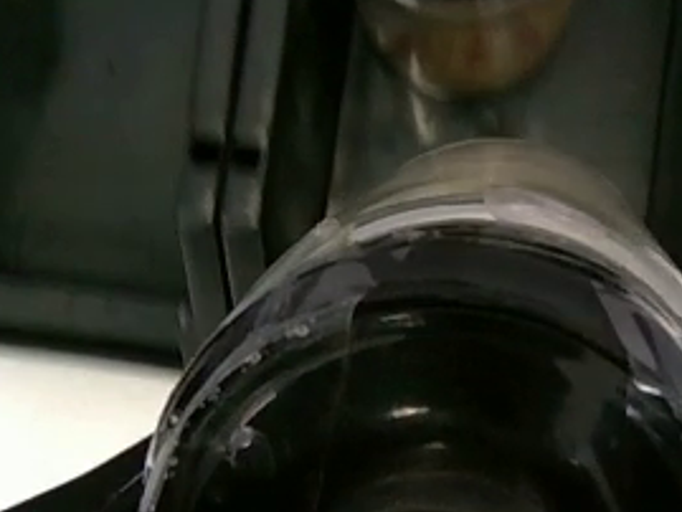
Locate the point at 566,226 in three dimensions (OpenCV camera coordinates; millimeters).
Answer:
(22, -3, 97)

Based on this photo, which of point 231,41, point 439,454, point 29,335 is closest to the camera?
point 439,454

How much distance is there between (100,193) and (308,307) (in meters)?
0.248

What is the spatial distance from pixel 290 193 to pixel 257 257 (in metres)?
0.024

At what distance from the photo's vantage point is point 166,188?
31.9 cm

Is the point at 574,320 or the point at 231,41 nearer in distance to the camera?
the point at 574,320

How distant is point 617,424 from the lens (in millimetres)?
76

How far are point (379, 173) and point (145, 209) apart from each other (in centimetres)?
7.2

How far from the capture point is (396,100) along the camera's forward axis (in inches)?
12.10

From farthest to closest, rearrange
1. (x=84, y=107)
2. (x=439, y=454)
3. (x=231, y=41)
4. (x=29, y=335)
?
1. (x=84, y=107)
2. (x=29, y=335)
3. (x=231, y=41)
4. (x=439, y=454)

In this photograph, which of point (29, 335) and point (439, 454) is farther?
point (29, 335)

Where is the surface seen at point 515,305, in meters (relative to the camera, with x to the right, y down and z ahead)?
(0.014, 0.004, 0.080)

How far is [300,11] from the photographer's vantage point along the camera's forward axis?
24.7cm

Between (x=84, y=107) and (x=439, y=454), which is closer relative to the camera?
(x=439, y=454)

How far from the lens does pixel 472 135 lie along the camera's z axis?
0.303 metres

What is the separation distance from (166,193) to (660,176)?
0.150 metres

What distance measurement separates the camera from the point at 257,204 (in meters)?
0.237

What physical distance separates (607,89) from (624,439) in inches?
9.49

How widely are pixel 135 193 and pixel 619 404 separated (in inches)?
10.23

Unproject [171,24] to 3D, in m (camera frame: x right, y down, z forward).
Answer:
(-0.051, -0.071, 0.324)

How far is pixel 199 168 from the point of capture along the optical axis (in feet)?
0.787

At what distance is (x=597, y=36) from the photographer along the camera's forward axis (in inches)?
11.92

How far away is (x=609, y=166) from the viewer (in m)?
0.298
